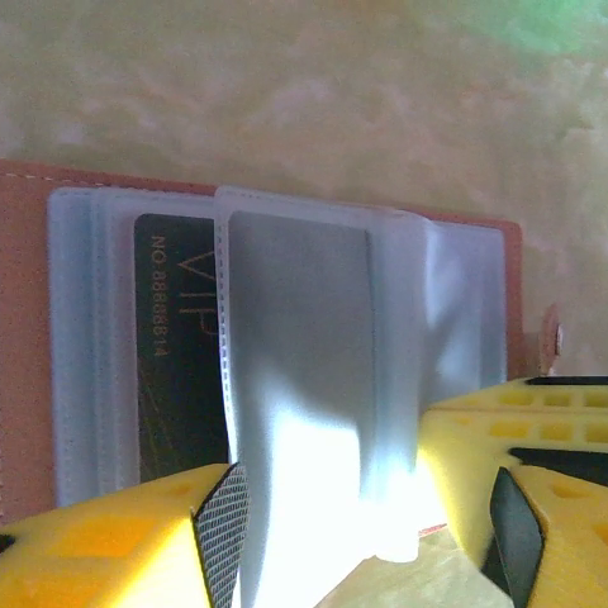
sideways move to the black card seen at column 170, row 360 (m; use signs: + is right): -0.04
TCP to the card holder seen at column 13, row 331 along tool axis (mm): 15
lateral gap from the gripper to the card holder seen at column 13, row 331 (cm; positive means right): -7
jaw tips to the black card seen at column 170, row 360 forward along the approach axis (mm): 17
